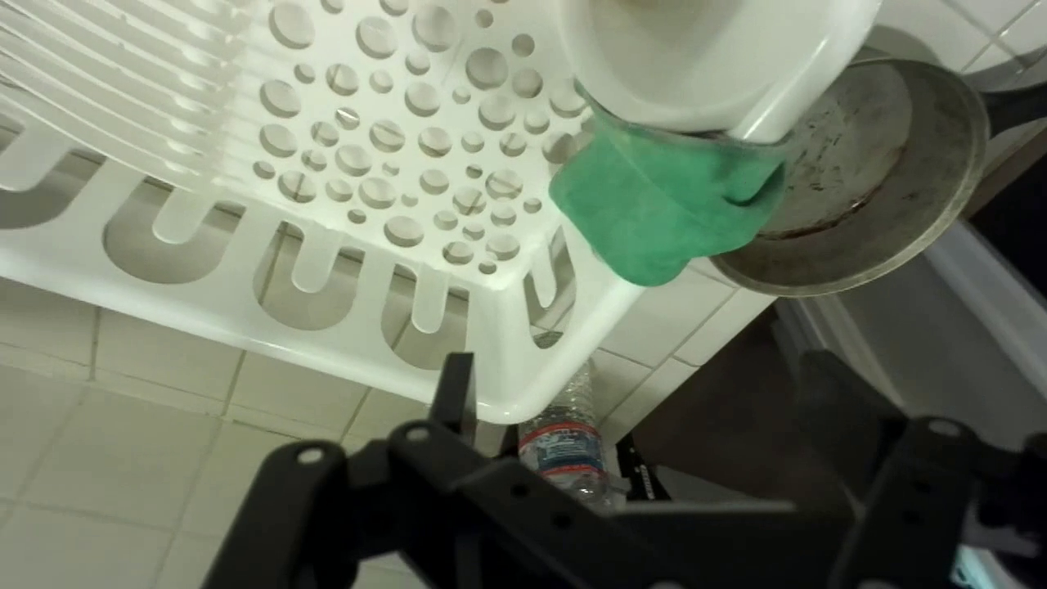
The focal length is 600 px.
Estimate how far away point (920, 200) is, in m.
0.373
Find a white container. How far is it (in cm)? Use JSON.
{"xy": [703, 65], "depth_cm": 27.8}
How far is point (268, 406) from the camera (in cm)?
56.6
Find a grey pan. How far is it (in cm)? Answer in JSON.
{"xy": [858, 179], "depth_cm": 40.2}
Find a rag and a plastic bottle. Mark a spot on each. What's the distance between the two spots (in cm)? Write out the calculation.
Rag: pixel (654, 204), depth ~ 28.1 cm
Plastic bottle: pixel (563, 451), depth ~ 41.8 cm
Difference across the image ~ 15.4 cm
Depth difference = 41.8 - 28.1 = 13.7 cm
Distance = sqrt(difference across the image**2 + depth difference**2) = sqrt(15.4**2 + 13.7**2) = 20.6 cm
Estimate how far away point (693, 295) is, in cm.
48.9
